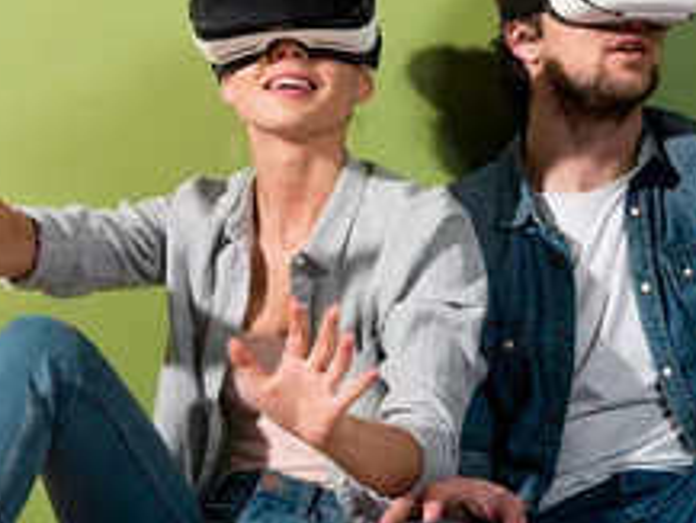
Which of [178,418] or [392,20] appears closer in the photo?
[178,418]

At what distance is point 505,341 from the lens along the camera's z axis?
2.04 metres

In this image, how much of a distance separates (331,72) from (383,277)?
9.1 inches

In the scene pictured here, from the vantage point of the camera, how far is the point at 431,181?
237 cm

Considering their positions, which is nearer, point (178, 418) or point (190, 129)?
point (178, 418)

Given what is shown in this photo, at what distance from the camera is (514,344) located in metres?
2.03

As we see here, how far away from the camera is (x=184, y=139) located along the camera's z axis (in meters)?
2.36

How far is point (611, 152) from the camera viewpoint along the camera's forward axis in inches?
82.8

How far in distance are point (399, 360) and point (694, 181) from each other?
482 mm

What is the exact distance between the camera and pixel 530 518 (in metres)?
1.95

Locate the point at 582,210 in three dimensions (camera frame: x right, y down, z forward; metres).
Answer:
(0.27, -0.06, 2.09)

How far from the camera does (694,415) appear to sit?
6.46ft

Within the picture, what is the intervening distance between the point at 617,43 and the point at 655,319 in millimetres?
313

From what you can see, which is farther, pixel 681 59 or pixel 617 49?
pixel 681 59

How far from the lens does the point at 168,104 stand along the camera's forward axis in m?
2.36

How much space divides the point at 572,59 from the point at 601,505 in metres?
0.51

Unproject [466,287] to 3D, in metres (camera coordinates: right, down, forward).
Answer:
(0.12, 0.03, 1.86)

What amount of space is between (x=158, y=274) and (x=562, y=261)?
463 mm

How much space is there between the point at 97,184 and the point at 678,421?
2.76 ft

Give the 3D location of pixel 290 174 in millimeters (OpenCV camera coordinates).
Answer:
(-63, -94, 1939)

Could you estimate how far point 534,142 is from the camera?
2.16 meters
